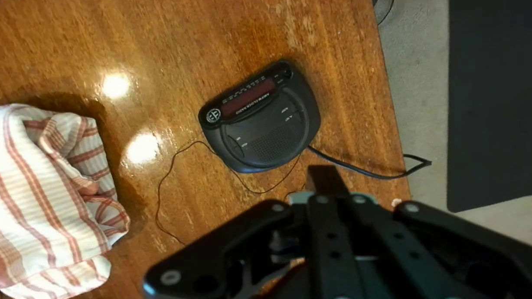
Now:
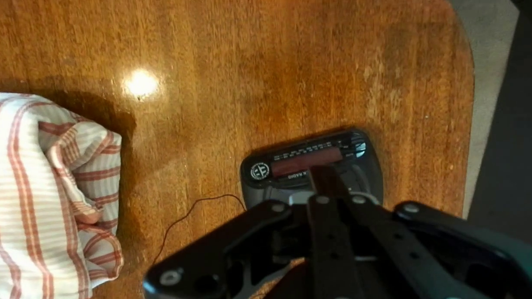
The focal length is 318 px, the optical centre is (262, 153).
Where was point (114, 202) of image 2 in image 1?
[107, 175]
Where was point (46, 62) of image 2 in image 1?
[13, 76]
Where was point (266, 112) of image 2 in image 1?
[206, 67]
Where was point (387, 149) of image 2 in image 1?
[315, 69]
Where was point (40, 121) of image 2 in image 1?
[24, 121]
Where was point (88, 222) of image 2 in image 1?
[90, 193]
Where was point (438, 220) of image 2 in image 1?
on the gripper
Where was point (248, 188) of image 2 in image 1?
[207, 131]
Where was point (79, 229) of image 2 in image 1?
[85, 200]
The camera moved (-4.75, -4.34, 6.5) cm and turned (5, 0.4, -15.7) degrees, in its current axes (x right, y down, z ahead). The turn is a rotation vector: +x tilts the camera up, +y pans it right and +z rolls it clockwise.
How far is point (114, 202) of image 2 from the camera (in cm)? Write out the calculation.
Match in image 1: (107, 175)
Lens distortion: small
Corrected for the turn = (107, 175) rotated by (-5, -0.4, 15.7) degrees = (100, 159)
Disparity in y = 159 - 202 = -43 px
Pixels from centre = 159 - 153 = 6 px
Depth = (focal length · move down - pixels from centre · move ahead) / disparity = (318 · (-4.34) - 6 · 6.5) / (-43) = (-1380.12 - 39) / (-43) = -1419.12 / (-43) = 33.0 cm
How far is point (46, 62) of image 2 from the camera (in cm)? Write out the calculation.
Match in image 1: (13, 76)
Lens distortion: small
Corrected for the turn = (13, 76) rotated by (-5, -0.4, 15.7) degrees = (42, 41)
Disparity in y = 41 - 62 = -21 px
Pixels from centre = 41 - 153 = -112 px
Depth = (focal length · move down - pixels from centre · move ahead) / disparity = (318 · (-4.34) - (-112) · 6.5) / (-21) = (-1380.12 - (-728)) / (-21) = -652.12 / (-21) = 31.1 cm
